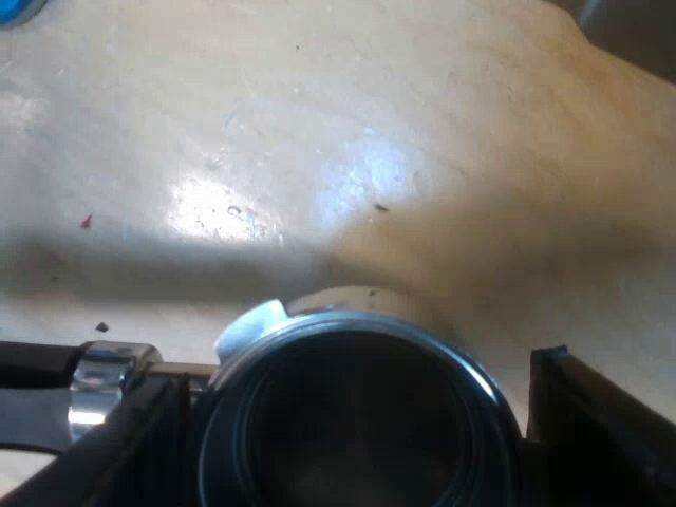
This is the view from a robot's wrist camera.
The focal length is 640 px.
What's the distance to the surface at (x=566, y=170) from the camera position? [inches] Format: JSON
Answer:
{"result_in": 7.3}
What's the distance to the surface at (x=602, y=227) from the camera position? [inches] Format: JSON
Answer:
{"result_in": 7.3}
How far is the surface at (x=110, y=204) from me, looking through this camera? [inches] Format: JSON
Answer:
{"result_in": 8.3}
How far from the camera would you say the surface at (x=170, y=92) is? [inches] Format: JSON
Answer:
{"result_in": 7.8}
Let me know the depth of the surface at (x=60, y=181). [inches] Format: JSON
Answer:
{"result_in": 8.3}
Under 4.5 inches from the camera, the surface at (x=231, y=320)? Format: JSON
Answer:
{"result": false}
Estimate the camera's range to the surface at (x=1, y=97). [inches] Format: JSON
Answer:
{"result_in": 8.2}
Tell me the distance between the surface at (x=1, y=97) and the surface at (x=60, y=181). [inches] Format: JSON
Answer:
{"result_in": 1.3}
